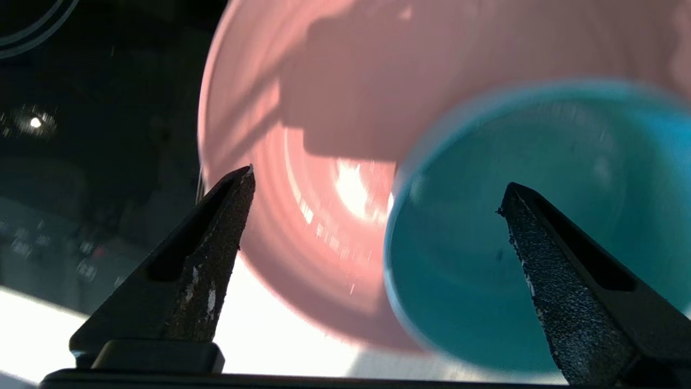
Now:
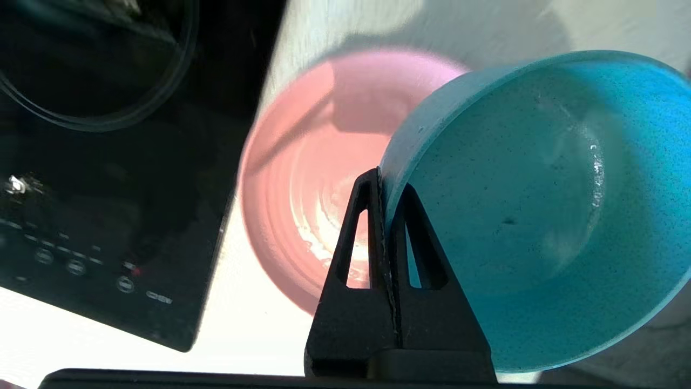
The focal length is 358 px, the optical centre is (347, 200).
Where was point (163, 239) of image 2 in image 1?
[121, 213]
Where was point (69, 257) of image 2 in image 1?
[12, 236]
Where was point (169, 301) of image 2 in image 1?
hidden
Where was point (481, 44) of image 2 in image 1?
out of view
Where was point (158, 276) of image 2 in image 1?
[124, 260]
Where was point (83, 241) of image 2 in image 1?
[21, 216]
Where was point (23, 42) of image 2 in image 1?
out of view
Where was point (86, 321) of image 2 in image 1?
[49, 310]
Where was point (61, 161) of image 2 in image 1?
out of view
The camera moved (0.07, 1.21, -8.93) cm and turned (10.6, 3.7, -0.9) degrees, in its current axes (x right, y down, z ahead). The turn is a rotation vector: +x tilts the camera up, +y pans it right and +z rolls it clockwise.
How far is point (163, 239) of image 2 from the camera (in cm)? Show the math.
Same point in image 1: (121, 213)
Lens distortion: small
Without the rotation = (121, 213) rotated by (-10.6, -3.7, 0.9) degrees = (80, 279)
Shift in x = 80 - 163 = -83 px
Pixels from centre = 80 - 347 = -267 px
Depth = (focal length * move right - pixels from centre * move ahead) / shift = (358 * 0.07 - (-267) * (-8.93)) / (-83) = (25.06 - 2384.31) / (-83) = -2359.25 / (-83) = 28.4 cm
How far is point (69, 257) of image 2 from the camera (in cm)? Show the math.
Same point in image 1: (12, 236)
Lens distortion: small
Without the rotation = (12, 236) rotated by (-10.6, -3.7, 0.9) degrees = (-49, 304)
Shift in x = -49 - 69 = -118 px
Pixels from centre = -49 - 347 = -396 px
Depth = (focal length * move right - pixels from centre * move ahead) / shift = (358 * 0.07 - (-396) * (-8.93)) / (-118) = (25.06 - 3536.28) / (-118) = -3511.22 / (-118) = 29.8 cm
